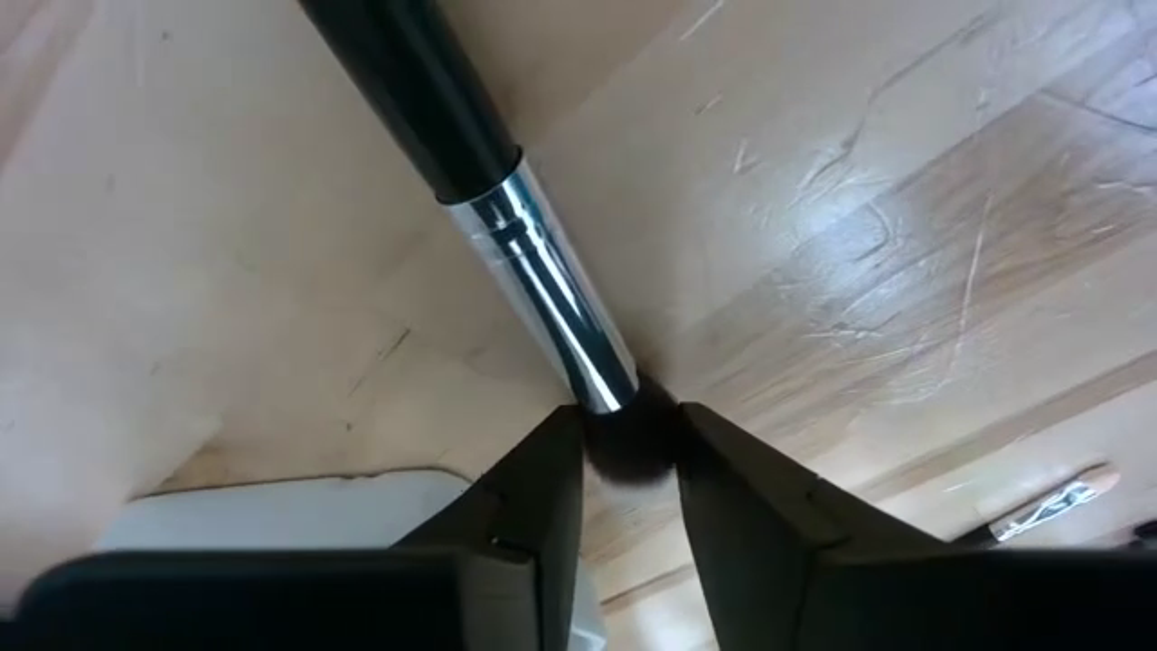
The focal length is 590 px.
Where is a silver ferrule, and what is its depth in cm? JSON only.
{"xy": [508, 223], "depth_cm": 7.6}
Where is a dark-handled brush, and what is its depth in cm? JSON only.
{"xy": [391, 38], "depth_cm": 6.0}
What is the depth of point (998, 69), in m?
0.079
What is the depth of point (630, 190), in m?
0.085
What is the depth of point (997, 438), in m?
0.153
